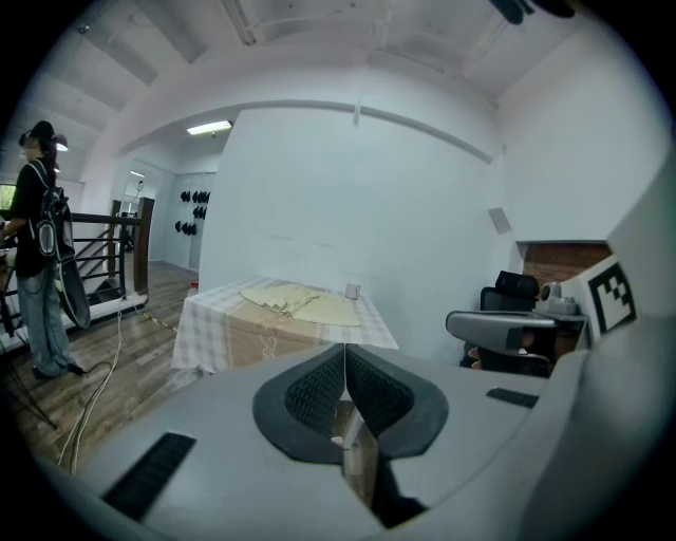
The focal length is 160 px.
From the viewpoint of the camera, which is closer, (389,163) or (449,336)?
(389,163)

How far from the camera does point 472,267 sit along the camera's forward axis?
105.5cm

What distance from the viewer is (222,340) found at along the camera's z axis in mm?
464

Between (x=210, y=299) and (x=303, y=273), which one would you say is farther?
(x=303, y=273)

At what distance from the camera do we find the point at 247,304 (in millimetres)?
567

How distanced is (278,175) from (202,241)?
2.568 feet

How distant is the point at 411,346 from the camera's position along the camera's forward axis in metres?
1.109

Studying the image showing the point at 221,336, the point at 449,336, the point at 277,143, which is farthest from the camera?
the point at 449,336

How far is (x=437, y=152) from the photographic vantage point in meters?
0.961

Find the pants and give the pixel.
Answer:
[301, 303]

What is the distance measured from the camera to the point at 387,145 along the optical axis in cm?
95.5

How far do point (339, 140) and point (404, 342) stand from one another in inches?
61.72

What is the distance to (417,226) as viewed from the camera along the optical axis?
1020mm

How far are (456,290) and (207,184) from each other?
4.442 m

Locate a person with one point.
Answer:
[38,257]

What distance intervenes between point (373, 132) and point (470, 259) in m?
1.214

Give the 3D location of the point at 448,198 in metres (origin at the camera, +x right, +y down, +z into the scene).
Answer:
(0.798, -0.527, 1.000)

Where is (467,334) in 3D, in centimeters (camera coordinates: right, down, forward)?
(12.6, 6.6, 12.8)

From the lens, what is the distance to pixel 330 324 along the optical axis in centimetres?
56.2
